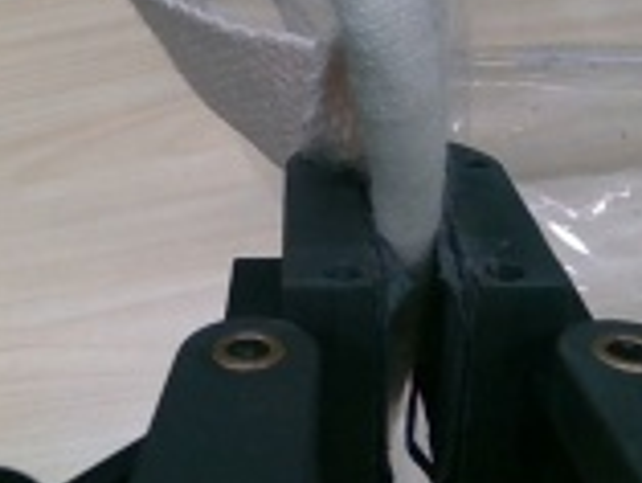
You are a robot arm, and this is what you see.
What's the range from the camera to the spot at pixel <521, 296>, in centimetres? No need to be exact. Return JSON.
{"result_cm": 8}
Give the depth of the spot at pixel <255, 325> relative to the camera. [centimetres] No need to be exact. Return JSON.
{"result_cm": 8}
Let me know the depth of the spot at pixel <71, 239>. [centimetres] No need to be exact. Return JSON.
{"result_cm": 28}
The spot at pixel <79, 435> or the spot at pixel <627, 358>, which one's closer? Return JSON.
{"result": "spot at pixel <627, 358>"}
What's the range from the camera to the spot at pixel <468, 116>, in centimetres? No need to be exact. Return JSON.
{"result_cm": 28}
